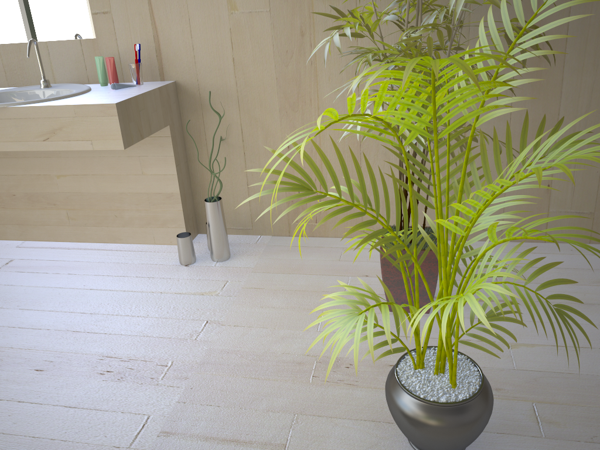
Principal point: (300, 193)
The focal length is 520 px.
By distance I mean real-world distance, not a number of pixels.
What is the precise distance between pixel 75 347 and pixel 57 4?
5.06 ft

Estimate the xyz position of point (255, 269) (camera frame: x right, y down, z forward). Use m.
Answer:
(-0.19, 0.33, 2.25)

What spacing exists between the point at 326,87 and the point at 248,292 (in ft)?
3.07

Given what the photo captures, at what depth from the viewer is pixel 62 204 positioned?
259 centimetres

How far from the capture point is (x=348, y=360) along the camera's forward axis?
1647 millimetres

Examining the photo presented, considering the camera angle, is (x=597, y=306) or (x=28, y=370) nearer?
(x=28, y=370)

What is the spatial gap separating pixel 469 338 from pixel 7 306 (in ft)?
5.87

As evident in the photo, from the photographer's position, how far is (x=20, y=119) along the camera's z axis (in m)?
2.00

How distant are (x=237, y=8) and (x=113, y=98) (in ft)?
2.15

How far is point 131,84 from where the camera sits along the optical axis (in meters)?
2.38

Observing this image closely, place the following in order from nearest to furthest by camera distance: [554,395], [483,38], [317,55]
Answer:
[483,38], [554,395], [317,55]

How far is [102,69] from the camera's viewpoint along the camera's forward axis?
7.69 feet

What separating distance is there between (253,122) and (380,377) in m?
1.28

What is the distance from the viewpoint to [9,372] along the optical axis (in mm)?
1704

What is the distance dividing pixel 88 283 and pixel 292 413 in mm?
1210

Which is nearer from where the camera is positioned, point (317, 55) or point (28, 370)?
point (28, 370)

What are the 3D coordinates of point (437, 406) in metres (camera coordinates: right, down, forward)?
(0.31, 0.48, 1.18)

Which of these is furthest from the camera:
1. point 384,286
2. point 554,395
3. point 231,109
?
point 231,109

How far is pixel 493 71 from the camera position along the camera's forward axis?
2101 mm

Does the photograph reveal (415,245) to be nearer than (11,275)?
Yes

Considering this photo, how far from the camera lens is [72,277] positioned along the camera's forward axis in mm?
2299

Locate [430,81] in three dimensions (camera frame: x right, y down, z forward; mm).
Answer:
(297, -257, 1181)

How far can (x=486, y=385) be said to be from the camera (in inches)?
48.7
